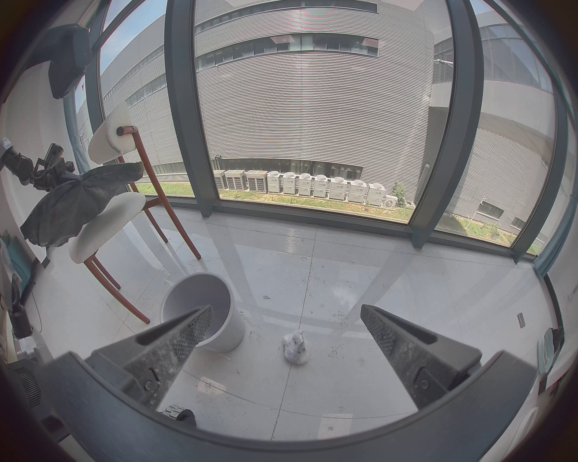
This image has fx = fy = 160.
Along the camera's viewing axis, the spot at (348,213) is 101cm out.
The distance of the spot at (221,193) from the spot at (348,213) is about 94cm.
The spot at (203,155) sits 90cm from the camera.
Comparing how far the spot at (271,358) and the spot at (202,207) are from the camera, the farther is the spot at (202,207).
